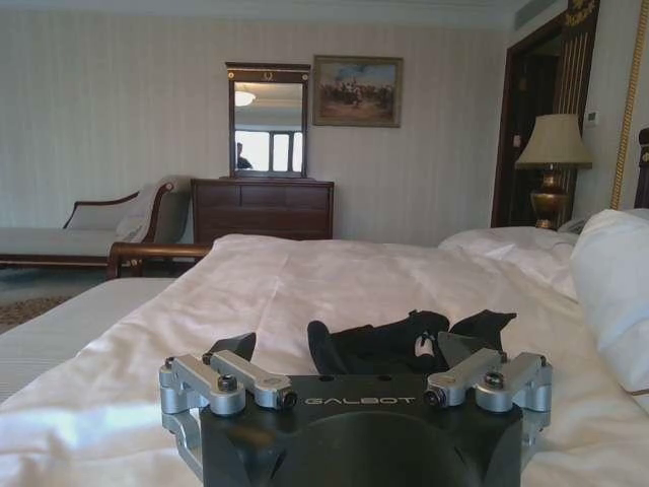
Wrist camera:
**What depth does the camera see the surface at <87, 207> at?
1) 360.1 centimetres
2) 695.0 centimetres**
1) 360.1 centimetres

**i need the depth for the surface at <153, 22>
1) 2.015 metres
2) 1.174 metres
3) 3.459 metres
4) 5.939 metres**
3) 3.459 metres

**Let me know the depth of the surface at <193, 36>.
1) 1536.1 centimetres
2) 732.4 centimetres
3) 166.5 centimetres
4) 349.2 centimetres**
4) 349.2 centimetres

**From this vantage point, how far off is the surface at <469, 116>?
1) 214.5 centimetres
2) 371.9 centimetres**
2) 371.9 centimetres

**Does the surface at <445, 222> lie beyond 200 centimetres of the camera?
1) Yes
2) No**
1) Yes

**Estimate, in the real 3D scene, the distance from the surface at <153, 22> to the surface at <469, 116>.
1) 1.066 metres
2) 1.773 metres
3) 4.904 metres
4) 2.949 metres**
4) 2.949 metres

